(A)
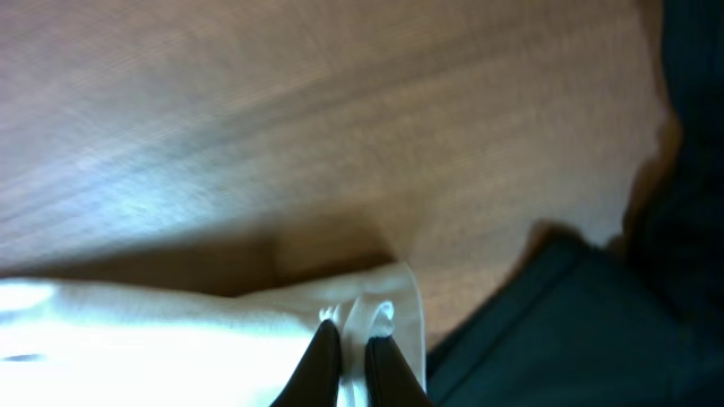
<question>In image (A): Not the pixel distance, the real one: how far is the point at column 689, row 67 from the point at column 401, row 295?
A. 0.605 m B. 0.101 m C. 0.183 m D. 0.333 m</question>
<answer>C</answer>
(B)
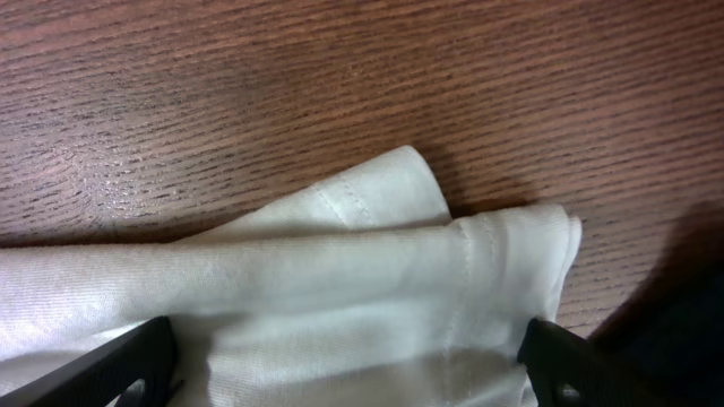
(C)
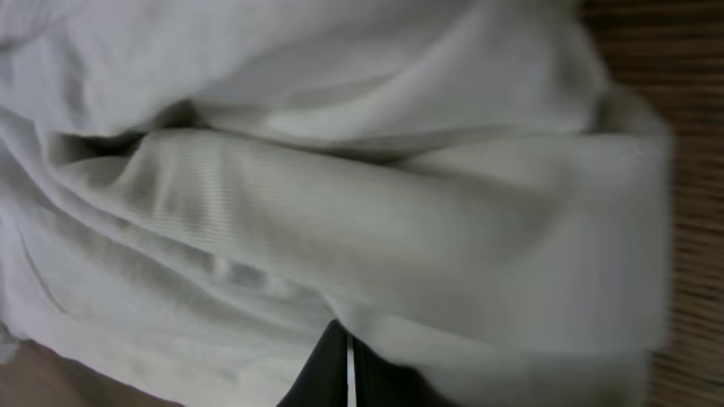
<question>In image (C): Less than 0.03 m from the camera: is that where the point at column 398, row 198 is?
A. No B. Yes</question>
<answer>A</answer>
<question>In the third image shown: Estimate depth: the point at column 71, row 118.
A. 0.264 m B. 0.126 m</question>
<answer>B</answer>
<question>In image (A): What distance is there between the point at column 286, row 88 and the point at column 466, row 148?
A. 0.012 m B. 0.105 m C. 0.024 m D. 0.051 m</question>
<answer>B</answer>
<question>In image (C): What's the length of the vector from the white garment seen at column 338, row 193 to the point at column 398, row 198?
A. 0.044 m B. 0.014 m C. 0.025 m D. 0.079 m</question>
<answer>B</answer>
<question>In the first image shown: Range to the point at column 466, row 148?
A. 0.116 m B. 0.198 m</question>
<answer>B</answer>
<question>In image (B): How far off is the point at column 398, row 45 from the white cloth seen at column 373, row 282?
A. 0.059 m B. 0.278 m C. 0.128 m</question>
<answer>A</answer>
